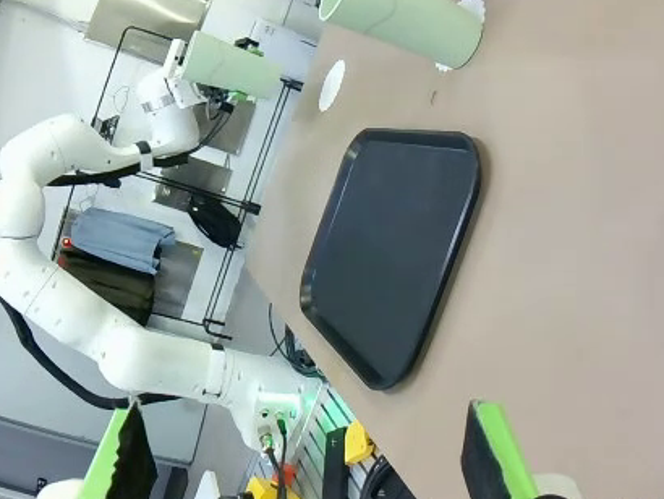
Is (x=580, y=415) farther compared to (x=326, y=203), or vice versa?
(x=326, y=203)

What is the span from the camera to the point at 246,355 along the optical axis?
106.7 centimetres

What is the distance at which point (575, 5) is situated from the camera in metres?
0.45

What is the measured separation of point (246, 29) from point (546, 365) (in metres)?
4.29

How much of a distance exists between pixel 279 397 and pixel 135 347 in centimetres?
28.0

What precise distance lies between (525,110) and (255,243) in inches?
30.30

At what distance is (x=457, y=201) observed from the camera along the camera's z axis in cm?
53.8

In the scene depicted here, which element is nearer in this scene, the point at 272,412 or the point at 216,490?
the point at 272,412

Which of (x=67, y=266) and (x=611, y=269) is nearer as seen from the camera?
(x=611, y=269)

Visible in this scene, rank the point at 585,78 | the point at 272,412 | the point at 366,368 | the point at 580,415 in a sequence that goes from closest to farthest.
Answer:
the point at 580,415
the point at 585,78
the point at 366,368
the point at 272,412

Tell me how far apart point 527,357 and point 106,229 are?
13.167 ft

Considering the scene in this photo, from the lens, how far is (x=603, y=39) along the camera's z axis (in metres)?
0.41

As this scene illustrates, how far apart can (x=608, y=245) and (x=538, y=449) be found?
0.14 meters

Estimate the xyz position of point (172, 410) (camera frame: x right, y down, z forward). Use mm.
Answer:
(-1252, 1277, 4414)

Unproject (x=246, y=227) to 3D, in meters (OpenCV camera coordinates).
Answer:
(-0.652, -0.169, 4.485)

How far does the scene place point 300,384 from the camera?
1.06 meters

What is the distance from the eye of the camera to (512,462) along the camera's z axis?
0.376 ft

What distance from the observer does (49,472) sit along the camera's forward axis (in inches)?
176.52

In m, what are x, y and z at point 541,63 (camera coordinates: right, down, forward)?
(0.186, -0.162, 0.479)

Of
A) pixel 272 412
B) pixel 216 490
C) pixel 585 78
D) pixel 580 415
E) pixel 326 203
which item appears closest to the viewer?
pixel 580 415

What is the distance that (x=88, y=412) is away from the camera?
13.742ft

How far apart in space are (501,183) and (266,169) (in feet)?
13.37

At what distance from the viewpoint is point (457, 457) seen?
1.441 ft
